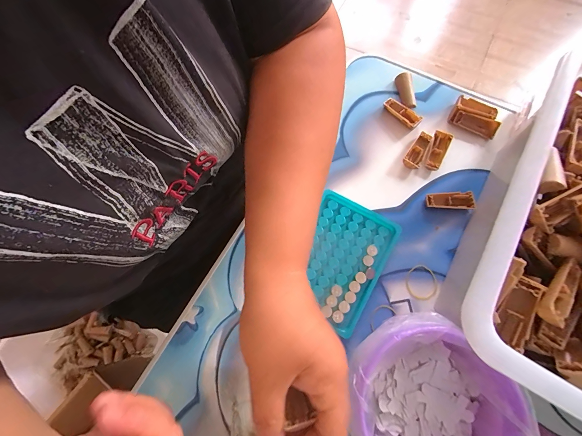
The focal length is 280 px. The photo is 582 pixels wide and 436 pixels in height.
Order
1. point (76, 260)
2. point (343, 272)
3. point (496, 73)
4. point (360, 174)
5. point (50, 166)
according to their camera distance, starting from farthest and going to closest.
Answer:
point (496, 73) → point (360, 174) → point (343, 272) → point (76, 260) → point (50, 166)

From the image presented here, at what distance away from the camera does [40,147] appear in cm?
15.1

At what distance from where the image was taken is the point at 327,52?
0.229 m

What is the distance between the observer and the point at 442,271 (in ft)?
0.963

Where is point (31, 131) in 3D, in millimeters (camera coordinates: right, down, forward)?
(-138, -46, 147)

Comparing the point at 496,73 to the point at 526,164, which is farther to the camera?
the point at 496,73

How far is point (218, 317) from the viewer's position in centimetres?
28.6

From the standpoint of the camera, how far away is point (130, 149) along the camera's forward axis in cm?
17.6

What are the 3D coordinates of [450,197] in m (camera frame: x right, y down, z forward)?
(0.178, -0.023, 0.308)

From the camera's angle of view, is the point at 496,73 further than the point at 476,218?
Yes

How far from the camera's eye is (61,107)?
0.148 metres

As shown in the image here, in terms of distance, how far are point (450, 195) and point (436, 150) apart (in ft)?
0.188

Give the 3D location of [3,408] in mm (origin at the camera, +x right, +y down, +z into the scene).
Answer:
(-204, 135, 195)

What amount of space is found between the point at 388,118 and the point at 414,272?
197 millimetres

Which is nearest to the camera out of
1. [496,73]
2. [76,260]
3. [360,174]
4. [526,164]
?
[76,260]

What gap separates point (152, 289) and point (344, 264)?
240mm

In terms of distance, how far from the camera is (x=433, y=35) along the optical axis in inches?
51.65

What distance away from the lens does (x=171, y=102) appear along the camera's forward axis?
17.4cm

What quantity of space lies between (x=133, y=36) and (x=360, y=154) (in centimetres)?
25.6

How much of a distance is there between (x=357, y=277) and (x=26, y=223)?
0.848 feet

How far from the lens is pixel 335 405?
0.547 ft

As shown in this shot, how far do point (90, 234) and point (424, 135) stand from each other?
34.8cm

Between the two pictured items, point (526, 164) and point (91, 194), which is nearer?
point (91, 194)
